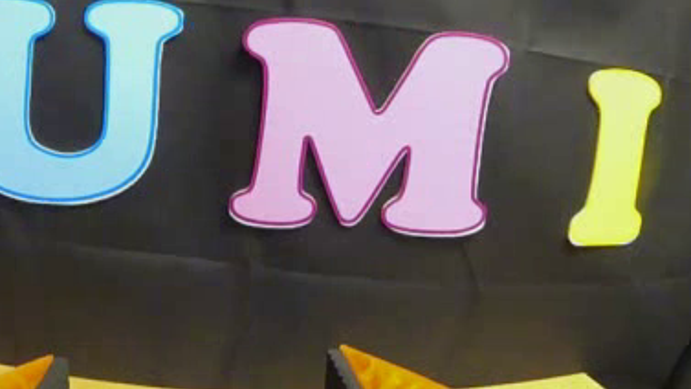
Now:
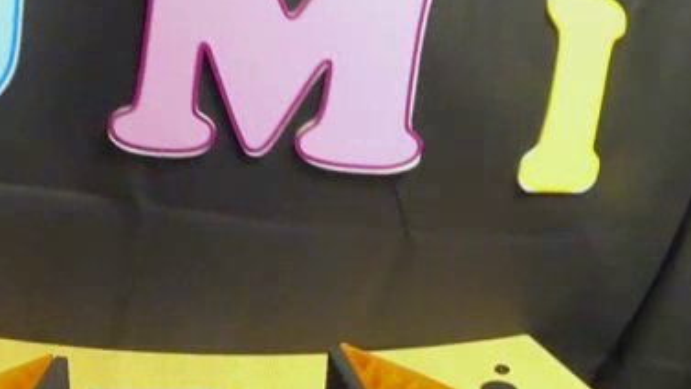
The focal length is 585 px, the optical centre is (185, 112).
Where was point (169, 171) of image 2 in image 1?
[279, 240]
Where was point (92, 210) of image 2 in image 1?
[212, 272]
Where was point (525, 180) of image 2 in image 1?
[575, 237]
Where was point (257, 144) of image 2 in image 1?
[350, 216]
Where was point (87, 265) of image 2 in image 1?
[206, 318]
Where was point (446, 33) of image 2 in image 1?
[503, 119]
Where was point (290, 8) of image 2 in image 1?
[376, 105]
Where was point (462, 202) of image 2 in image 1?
[521, 258]
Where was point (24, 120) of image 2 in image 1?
[158, 199]
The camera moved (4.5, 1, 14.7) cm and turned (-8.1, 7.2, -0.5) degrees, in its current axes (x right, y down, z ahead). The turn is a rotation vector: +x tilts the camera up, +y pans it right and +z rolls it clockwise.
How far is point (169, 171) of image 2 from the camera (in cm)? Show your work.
In image 1: (279, 240)
Lens distortion: too large to triangulate
Estimated depth ≈ 66.6 cm
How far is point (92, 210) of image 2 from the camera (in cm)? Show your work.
In image 1: (212, 272)
Lens distortion: too large to triangulate
Estimated depth ≈ 67.0 cm
